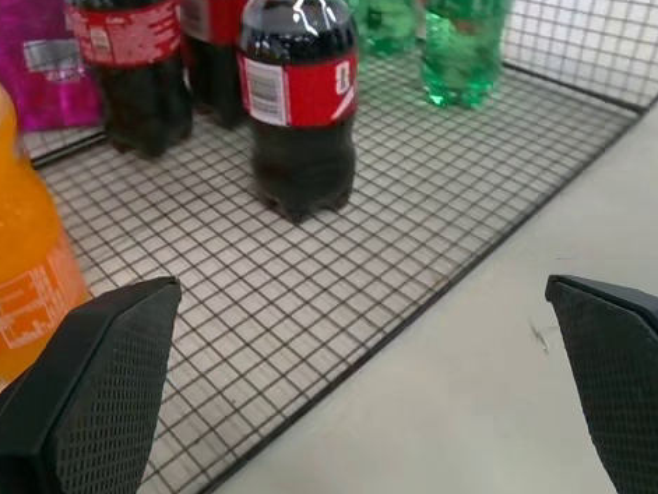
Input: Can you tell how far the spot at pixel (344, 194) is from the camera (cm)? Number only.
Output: 31.6
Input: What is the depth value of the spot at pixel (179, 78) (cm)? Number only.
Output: 33.9
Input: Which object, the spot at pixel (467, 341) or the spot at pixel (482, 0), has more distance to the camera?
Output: spot at pixel (482, 0)
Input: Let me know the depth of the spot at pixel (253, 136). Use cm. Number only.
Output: 29.0
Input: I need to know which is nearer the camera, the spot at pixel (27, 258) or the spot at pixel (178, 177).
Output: spot at pixel (27, 258)
